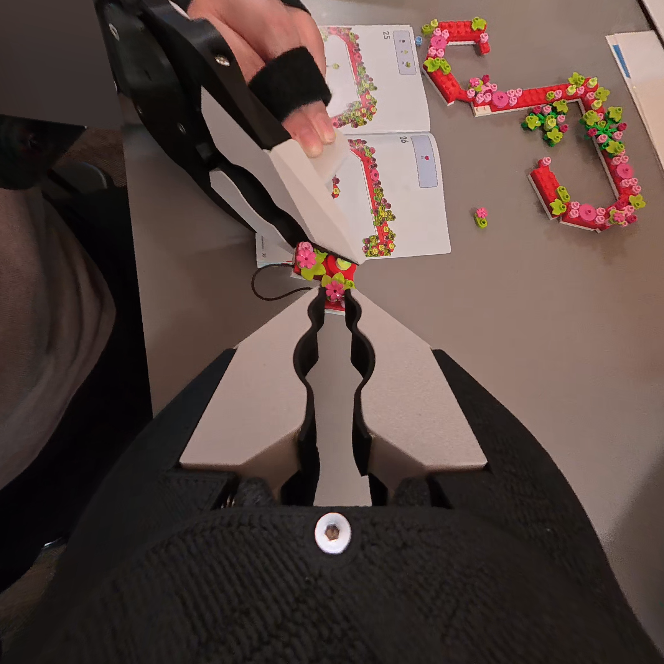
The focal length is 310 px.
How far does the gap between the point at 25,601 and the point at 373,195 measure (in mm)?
1306

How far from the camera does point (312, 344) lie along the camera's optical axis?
10.5 cm

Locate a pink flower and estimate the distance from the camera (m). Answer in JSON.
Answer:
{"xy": [334, 289], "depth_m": 0.155}

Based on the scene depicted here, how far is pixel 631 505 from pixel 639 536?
0.022 meters

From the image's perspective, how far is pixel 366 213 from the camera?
0.271 m

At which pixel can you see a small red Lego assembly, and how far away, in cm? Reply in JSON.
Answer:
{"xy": [328, 265], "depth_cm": 15.8}

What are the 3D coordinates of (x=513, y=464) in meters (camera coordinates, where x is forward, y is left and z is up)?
(0.065, -0.038, -0.027)

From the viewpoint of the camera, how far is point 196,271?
257 millimetres

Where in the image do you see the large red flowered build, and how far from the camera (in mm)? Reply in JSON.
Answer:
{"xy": [526, 99], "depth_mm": 290}

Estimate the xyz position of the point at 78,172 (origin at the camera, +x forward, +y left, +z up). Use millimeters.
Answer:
(1034, 859, 542)

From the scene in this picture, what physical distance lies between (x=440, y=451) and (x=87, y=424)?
0.371m

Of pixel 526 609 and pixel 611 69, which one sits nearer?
pixel 526 609

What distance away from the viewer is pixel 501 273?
0.272m

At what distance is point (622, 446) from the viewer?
0.255m

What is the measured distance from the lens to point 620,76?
12.20 inches

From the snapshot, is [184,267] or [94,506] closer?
[94,506]

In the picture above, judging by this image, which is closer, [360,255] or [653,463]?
[360,255]

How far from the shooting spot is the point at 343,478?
241 millimetres

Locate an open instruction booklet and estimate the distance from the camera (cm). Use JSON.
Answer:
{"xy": [398, 197], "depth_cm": 27.3}

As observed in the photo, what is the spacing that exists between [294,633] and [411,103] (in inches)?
14.49

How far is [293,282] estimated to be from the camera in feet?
0.854

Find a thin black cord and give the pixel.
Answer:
(253,282)
